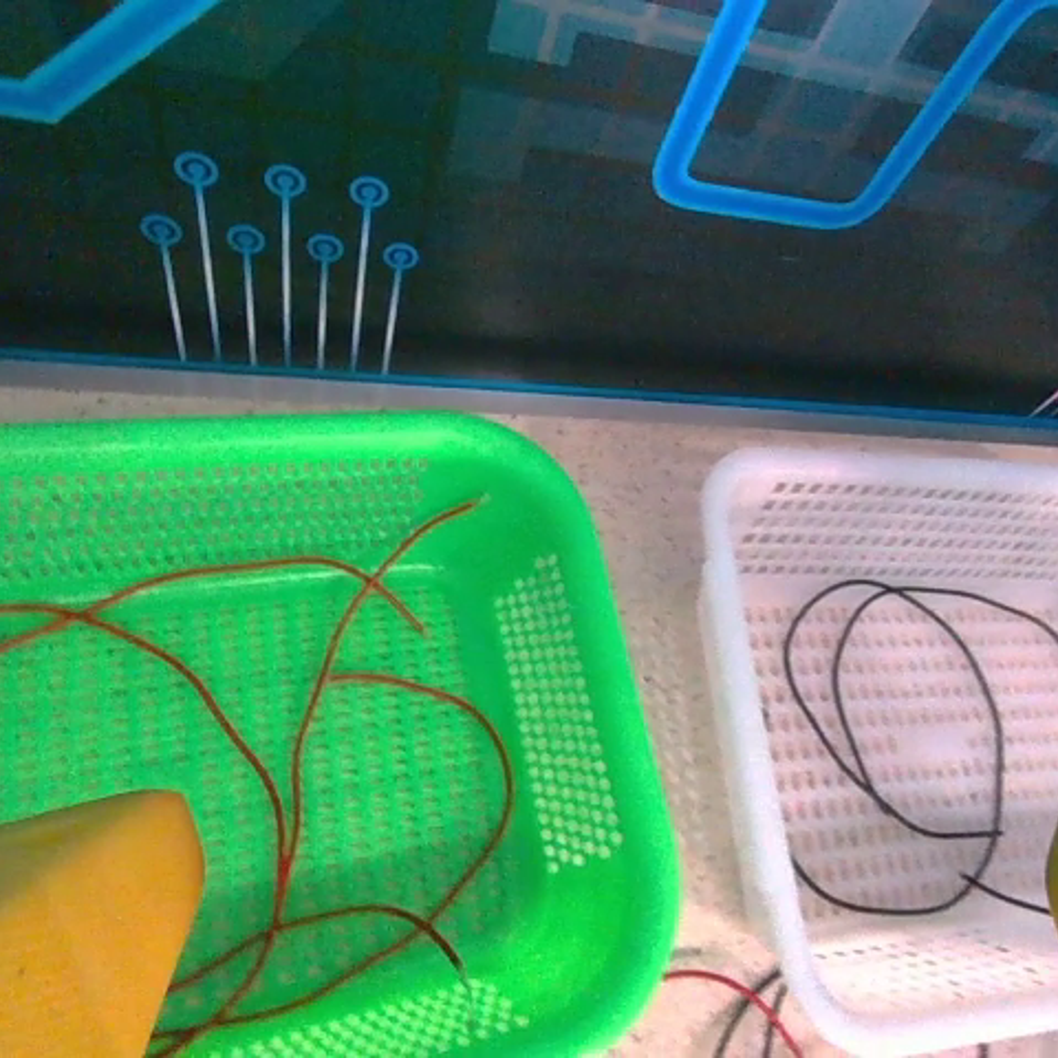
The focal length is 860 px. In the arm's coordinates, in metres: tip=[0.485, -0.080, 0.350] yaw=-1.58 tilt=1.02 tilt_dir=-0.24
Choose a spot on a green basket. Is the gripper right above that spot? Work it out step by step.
Green basket: at (611, 752)
Spot straight below the gripper: (360, 959)
Offset right in the image ≈ 0.082 m
Offset up in the image ≈ 0.075 m
Image right, in the arm's axes = (cos(yaw), sin(yaw)) = (cos(-1.58), sin(-1.58)) = (-0.009, -1.000)
Image up, in the arm's axes = (-sin(yaw), cos(yaw)) = (1.000, -0.009)
Move = offset right × image right + offset up × image up = 0.082 × (-0.009, -1.000) + 0.075 × (1.000, -0.009) = (0.074, -0.083) m
New position = tip + move = (0.485, -0.080) + (0.074, -0.083) = (0.559, -0.163) m
Distance to move = √(0.074² + (-0.083)²) = 0.111 m
Lined up (within 0.02 m)? 0.111 ≥ 0.02, so no
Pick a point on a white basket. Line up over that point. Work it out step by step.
White basket: at (752, 728)
Spot straight below the gripper: (360, 959)
Offset right in the image ≈ 0.138 m
Offset up in the image ≈ 0.086 m
Image right, in the arm's axes = (cos(yaw), sin(yaw)) = (cos(-1.58), sin(-1.58)) = (-0.009, -1.000)
Image up, in the arm's axes = (-sin(yaw), cos(yaw)) = (1.000, -0.009)
Move = offset right × image right + offset up × image up = 0.138 × (-0.009, -1.000) + 0.086 × (1.000, -0.009) = (0.085, -0.139) m
New position = tip + move = (0.485, -0.080) + (0.085, -0.139) = (0.570, -0.219) m
Distance to move = √(0.085² + (-0.139)²) = 0.163 m
Lined up already (within 0.02 m)? 0.163 ≥ 0.02, so no
